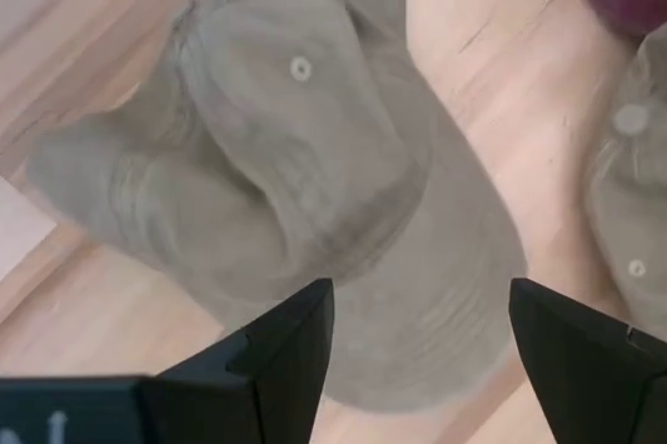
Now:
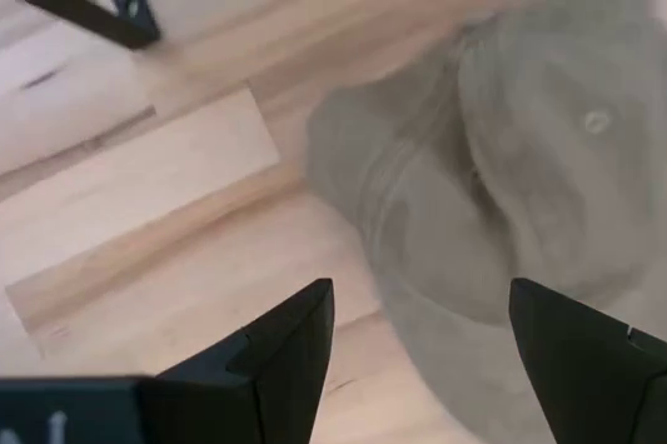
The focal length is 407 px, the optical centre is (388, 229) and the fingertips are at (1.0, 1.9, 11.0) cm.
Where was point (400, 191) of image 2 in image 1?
[144, 205]
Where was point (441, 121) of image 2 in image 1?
[195, 125]
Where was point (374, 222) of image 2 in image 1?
[142, 244]
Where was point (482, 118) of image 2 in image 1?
[206, 105]
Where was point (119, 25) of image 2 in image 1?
out of view
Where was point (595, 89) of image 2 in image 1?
[284, 37]
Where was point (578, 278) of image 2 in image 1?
[339, 219]
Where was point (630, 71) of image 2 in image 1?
[307, 11]
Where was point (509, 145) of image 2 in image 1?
[237, 121]
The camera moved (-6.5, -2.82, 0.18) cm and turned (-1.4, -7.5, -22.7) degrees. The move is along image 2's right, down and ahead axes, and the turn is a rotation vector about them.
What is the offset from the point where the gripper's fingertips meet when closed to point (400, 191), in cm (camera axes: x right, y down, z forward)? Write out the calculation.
Match in image 1: (144, 205)
Lens distortion: small
Corrected for the turn = (144, 205) rotated by (1.4, 7.5, 22.7) degrees = (237, 120)
Shift in x = 237 - 400 = -163 px
Pixels from centre = 237 - 388 = -151 px
Depth = (focal length * move right - pixels from centre * move ahead) / shift = (407 * (-6.5) - (-151) * 0.18) / (-163) = (-2645.5 - (-27.18)) / (-163) = -2618.32 / (-163) = 16.1 cm
Right of the camera = (x - centre x) * depth / focal length = (400 - 388) * 16.1 / 407 = 0.5 cm
Down from the camera = (y - centre y) * depth / focal length = (191 - 229) * 16.1 / 407 = -1.5 cm
From the fingertips = (right, down, depth) - fingertips = (0.5, -1.5, 16.1) - (1.0, 1.9, 11.0) = (-0.5, -3.4, 5.1) cm
Between the fingers? no
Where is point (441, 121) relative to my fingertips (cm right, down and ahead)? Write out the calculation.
Match in image 1: (195, 125)
Lens distortion: small
Corrected for the turn = (195, 125) rotated by (1.4, 7.5, 22.7) degrees = (308, 65)
Shift in x = 308 - 441 = -133 px
Pixels from centre = 308 - 388 = -80 px
Depth = (focal length * move right - pixels from centre * move ahead) / shift = (407 * (-6.5) - (-80) * 0.18) / (-133) = (-2645.5 - (-14.4)) / (-133) = -2631.1 / (-133) = 19.8 cm
Right of the camera = (x - centre x) * depth / focal length = (441 - 388) * 19.8 / 407 = 2.6 cm
Down from the camera = (y - centre y) * depth / focal length = (121 - 229) * 19.8 / 407 = -5.3 cm
From the fingertips = (right, down, depth) - fingertips = (2.6, -5.3, 19.8) - (1.0, 1.9, 11.0) = (1.6, -7.2, 8.8) cm
Between the fingers? no
